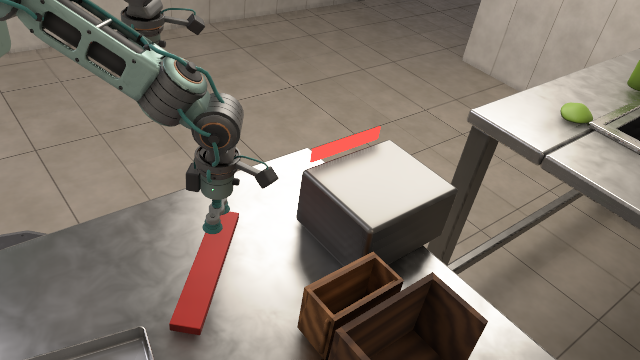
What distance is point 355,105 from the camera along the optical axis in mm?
3219

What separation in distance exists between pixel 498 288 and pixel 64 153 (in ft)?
6.733

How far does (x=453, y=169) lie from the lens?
2815 millimetres

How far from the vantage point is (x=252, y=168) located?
2.620 feet

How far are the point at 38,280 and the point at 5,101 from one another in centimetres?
229.2

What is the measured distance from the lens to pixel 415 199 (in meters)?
0.970

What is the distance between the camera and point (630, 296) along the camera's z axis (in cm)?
223.9

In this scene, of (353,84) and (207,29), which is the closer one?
(353,84)

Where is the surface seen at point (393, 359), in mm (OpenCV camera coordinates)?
(117, 287, 839)

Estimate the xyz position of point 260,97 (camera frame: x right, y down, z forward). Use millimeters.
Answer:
(-356, -493, 3140)

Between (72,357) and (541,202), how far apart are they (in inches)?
95.96

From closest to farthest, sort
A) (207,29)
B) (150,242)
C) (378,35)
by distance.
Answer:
(150,242) → (207,29) → (378,35)

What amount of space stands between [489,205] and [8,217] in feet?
7.069

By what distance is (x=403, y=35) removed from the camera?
4225mm

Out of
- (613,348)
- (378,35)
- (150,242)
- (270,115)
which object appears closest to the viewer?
(150,242)

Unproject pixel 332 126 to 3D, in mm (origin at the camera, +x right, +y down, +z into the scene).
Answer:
(71, -305, 2992)

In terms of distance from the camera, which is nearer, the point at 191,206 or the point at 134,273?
the point at 134,273

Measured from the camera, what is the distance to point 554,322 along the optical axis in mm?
2068

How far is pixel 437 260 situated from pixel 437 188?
14.6 cm

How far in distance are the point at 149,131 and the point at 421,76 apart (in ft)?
6.284

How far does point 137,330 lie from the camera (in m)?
0.798

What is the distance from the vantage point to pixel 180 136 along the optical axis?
2.715 meters

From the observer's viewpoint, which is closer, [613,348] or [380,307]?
[380,307]
